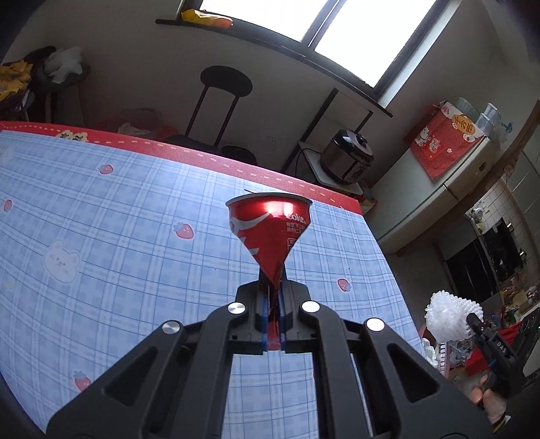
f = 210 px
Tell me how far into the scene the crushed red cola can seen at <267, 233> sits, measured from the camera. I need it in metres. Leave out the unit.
0.089

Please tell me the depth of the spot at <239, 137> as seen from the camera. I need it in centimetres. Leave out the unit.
122.3

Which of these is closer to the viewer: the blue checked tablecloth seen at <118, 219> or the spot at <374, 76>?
blue checked tablecloth seen at <118, 219>

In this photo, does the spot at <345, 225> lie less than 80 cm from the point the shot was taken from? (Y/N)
Y

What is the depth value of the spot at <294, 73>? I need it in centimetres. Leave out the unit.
92.5

